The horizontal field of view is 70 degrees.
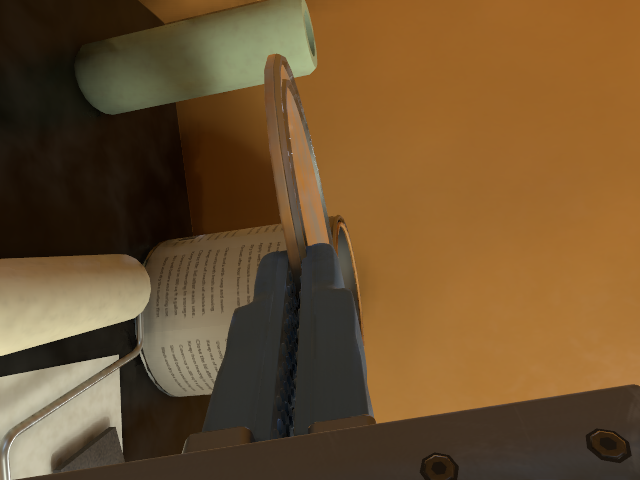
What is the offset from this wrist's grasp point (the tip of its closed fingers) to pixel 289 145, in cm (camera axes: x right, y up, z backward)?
(-0.5, 4.4, -0.4)

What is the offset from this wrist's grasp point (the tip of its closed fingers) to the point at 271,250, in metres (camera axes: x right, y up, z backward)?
(-0.039, 0.001, -0.261)

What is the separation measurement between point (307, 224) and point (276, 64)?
0.202ft

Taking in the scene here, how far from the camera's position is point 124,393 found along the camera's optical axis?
39.2cm

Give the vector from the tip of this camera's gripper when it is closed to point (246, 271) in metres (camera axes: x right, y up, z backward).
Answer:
(-0.060, -0.017, -0.254)

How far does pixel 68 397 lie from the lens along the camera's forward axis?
30.2 cm

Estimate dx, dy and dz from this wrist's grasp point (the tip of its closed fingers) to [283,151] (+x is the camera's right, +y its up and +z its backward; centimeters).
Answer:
(-0.6, 3.9, 1.0)

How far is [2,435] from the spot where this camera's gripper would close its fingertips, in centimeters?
24.7

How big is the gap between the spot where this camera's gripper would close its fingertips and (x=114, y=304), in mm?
213

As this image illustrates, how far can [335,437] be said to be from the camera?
65 mm

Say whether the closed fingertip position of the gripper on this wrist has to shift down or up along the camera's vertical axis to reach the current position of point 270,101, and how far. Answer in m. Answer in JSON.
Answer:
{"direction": "up", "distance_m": 0.058}

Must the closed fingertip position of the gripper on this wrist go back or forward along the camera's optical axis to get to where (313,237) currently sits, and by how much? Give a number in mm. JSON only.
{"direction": "forward", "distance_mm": 39}

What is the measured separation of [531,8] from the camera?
1.785ft

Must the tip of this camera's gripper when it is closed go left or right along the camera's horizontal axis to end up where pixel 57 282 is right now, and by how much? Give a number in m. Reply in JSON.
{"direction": "left", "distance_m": 0.148}

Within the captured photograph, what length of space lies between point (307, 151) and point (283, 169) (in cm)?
11.3

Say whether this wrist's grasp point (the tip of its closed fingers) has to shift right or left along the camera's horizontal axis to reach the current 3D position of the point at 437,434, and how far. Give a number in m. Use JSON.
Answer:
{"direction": "right", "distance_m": 0.022}

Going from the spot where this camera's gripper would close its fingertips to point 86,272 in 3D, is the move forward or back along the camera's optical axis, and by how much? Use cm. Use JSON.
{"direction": "forward", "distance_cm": 13.9}

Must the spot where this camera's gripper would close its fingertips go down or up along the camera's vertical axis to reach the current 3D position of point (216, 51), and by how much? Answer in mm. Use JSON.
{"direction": "up", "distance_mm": 161}

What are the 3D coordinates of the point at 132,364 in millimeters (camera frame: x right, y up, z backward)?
(-169, -112, -408)
